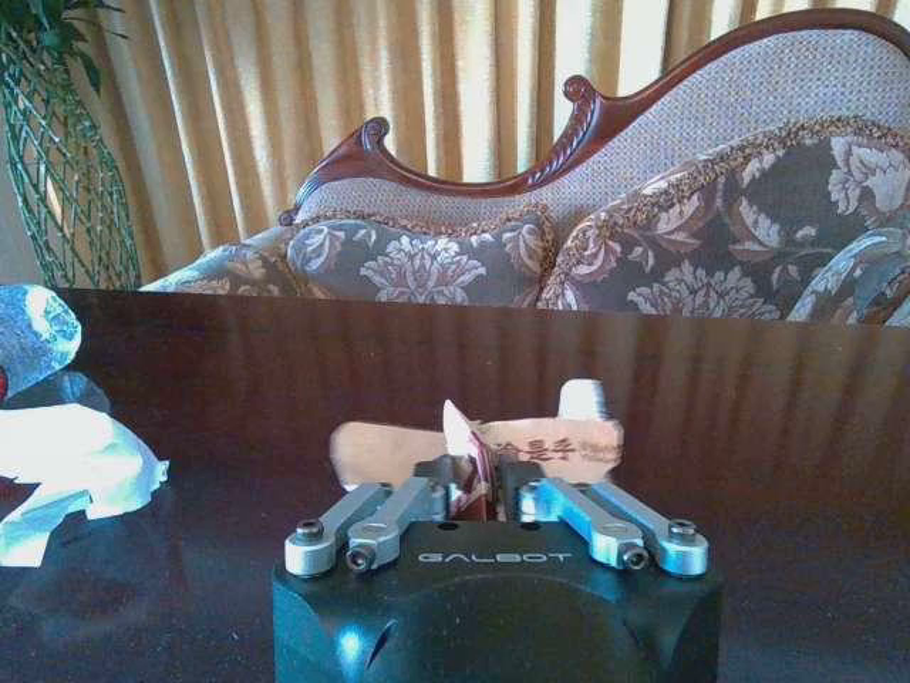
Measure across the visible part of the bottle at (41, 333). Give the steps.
True size ≈ 6.5 cm
Edge pixels: (41, 286), (41, 382)
Apparent size = 382 − 286 = 96 px
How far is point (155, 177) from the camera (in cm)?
240.0
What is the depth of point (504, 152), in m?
2.03
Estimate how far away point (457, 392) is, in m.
0.33
